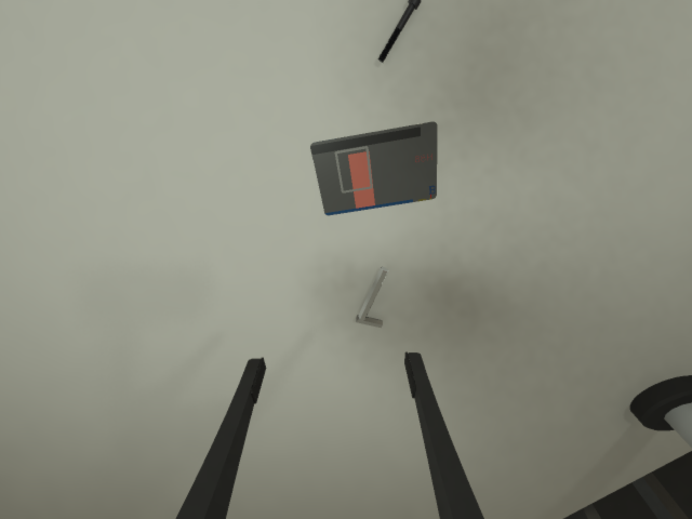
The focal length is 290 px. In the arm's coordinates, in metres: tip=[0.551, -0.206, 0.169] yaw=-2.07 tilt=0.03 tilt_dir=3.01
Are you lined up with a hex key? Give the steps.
Hex key: at (370, 301)
Going straight down, the gripper lands at: (336, 247)
Error right in the picture ≈ 0.028 m
Error up in the picture ≈ -0.054 m
Picture right, in the arm's axes = (cos(yaw), sin(yaw)) = (cos(-2.07), sin(-2.07)) = (-0.479, -0.878)
Picture up, in the arm's axes = (-sin(yaw), cos(yaw)) = (0.878, -0.479)
Move = error right · picture right + error up · picture up = 0.028 · (-0.479, -0.878) + (-0.054) · (0.878, -0.479) = (-0.061, 0.001) m
New position = tip + move = (0.551, -0.206) + (-0.061, 0.001) = (0.490, -0.205) m
Distance to move = √((-0.061)² + 0.001²) = 0.061 m
Lined up (within 0.02 m)? 0.061 ≥ 0.02, so no
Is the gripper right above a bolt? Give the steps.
Bolt: at (399, 28)
Going straight down, the gripper lands at: (336, 247)
Error right in the picture ≈ 0.045 m
Error up in the picture ≈ 0.141 m
Picture right, in the arm's axes = (cos(yaw), sin(yaw)) = (cos(-2.07), sin(-2.07)) = (-0.479, -0.878)
Picture up, in the arm's axes = (-sin(yaw), cos(yaw)) = (0.878, -0.479)
Move = error right · picture right + error up · picture up = 0.045 · (-0.479, -0.878) + 0.141 · (0.878, -0.479) = (0.102, -0.107) m
New position = tip + move = (0.551, -0.206) + (0.102, -0.107) = (0.653, -0.313) m
Distance to move = √(0.102² + (-0.107)²) = 0.148 m
Lined up (within 0.02 m)? 0.148 ≥ 0.02, so no
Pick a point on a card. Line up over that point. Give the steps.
Card: at (376, 169)
Going straight down, the gripper lands at: (336, 247)
Error right in the picture ≈ 0.034 m
Error up in the picture ≈ 0.063 m
Picture right, in the arm's axes = (cos(yaw), sin(yaw)) = (cos(-2.07), sin(-2.07)) = (-0.479, -0.878)
Picture up, in the arm's axes = (-sin(yaw), cos(yaw)) = (0.878, -0.479)
Move = error right · picture right + error up · picture up = 0.034 · (-0.479, -0.878) + 0.063 · (0.878, -0.479) = (0.039, -0.060) m
New position = tip + move = (0.551, -0.206) + (0.039, -0.060) = (0.590, -0.266) m
Distance to move = √(0.039² + (-0.060)²) = 0.072 m
Lined up already (within 0.02 m)? 0.072 ≥ 0.02, so no
